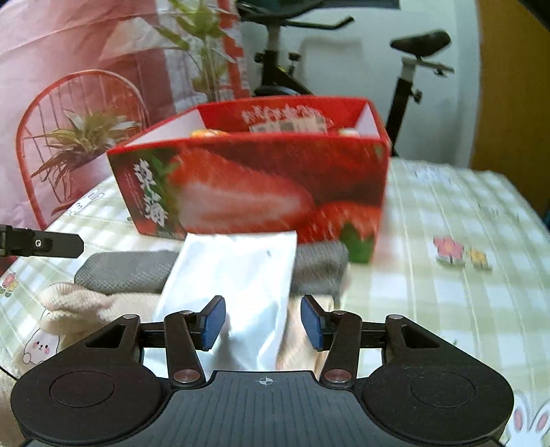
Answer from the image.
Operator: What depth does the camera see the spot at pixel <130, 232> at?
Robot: 13.9 inches
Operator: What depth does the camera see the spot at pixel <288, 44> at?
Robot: 42.9 inches
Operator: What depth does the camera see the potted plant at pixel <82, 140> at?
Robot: 20.4 inches
